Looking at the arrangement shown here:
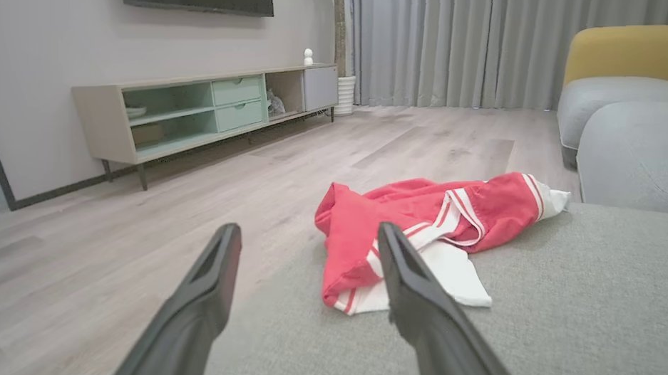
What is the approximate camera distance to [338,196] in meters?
0.388

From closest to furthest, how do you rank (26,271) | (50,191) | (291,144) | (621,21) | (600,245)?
(600,245) < (26,271) < (50,191) < (291,144) < (621,21)

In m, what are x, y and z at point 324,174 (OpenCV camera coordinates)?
(-0.048, -0.064, 1.789)

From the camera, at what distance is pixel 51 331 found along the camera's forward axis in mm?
748

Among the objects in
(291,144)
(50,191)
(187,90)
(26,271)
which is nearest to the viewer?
(26,271)

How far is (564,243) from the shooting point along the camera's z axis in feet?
1.177

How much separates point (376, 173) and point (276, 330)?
153.8 centimetres

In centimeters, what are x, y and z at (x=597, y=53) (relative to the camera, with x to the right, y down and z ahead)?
(172.4, -87.9, 240.2)

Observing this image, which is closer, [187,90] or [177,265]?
[177,265]

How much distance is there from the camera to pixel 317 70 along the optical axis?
2.779 m

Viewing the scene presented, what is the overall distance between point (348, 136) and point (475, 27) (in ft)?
5.927

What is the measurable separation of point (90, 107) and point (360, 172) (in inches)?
52.79

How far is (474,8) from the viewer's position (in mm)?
3330

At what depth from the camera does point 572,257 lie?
0.333 metres

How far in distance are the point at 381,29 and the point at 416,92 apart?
0.747 meters

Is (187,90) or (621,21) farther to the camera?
(621,21)

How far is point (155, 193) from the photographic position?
63.88 inches

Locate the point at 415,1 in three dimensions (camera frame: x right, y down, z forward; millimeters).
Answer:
(788, -1821, 3534)

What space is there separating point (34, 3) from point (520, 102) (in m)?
3.601

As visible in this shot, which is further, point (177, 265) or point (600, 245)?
point (177, 265)

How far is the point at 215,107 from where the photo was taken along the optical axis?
1.955 metres

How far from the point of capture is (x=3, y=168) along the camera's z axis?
1382 mm

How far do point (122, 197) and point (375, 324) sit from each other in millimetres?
1672
